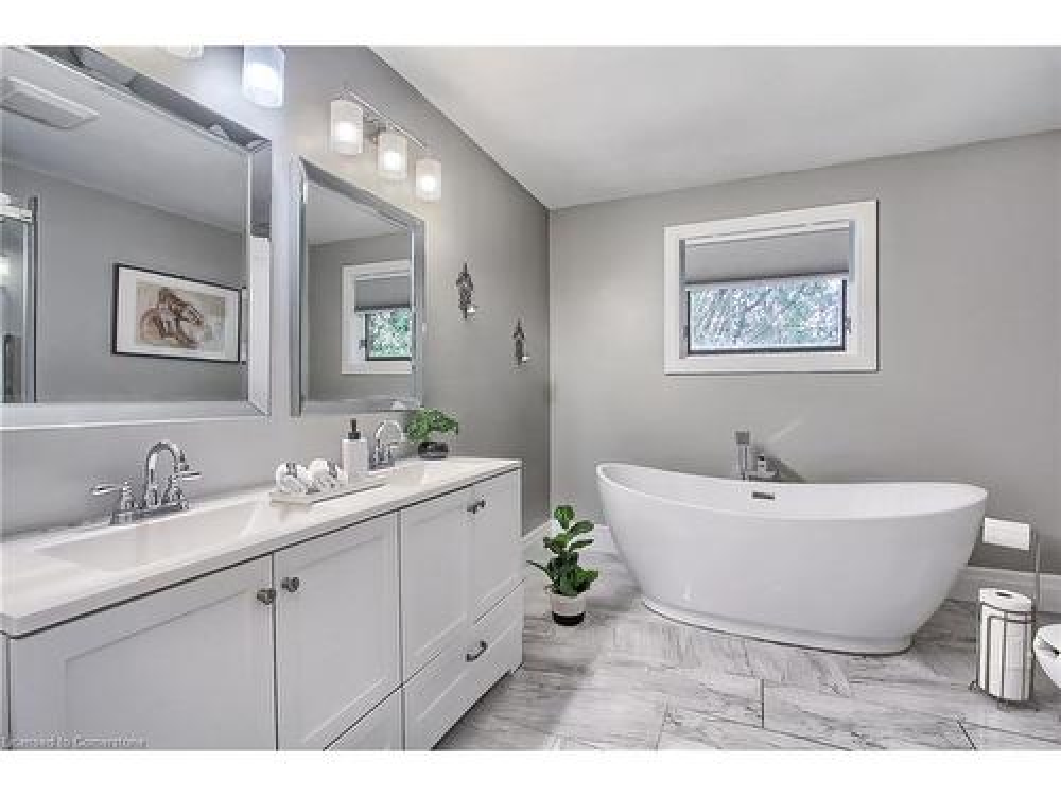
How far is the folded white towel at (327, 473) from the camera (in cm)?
133.1
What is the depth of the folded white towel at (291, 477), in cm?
127.1
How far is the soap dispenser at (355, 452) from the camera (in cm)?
152.7
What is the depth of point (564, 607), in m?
2.316
